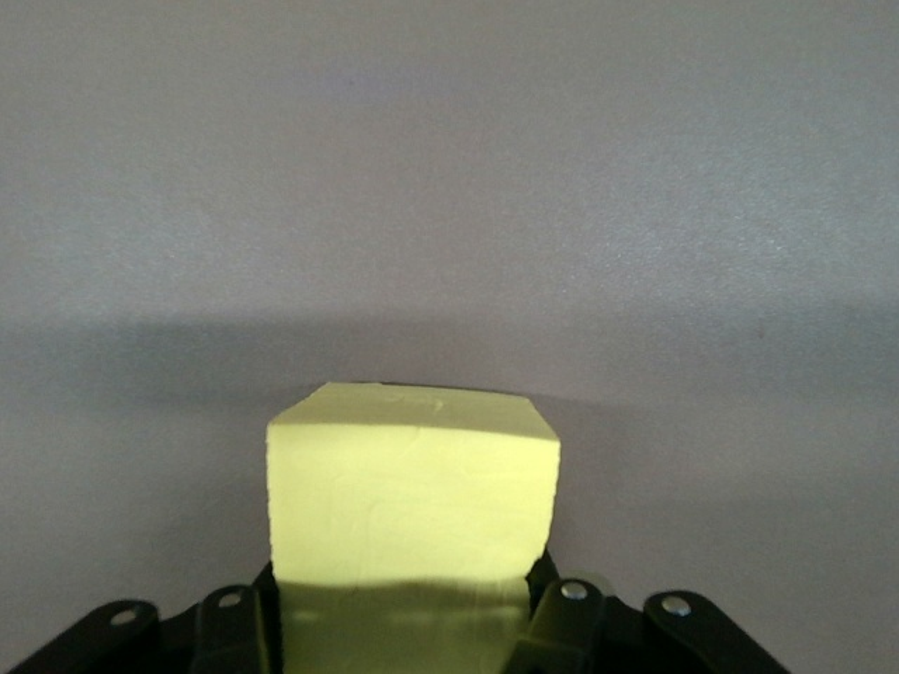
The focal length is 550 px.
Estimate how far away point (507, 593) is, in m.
0.118
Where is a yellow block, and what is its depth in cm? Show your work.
Pixel: (410, 492)
Opposite edges: (271, 528), (548, 528)
Apparent size = 548 - 271 = 277 px
Physical size ≈ 5.9 cm
Depth = focal length · physical size / apparent size = 550 · 5.9 / 277 = 11.7 cm
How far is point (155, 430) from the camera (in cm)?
17.9
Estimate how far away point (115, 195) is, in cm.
17.7
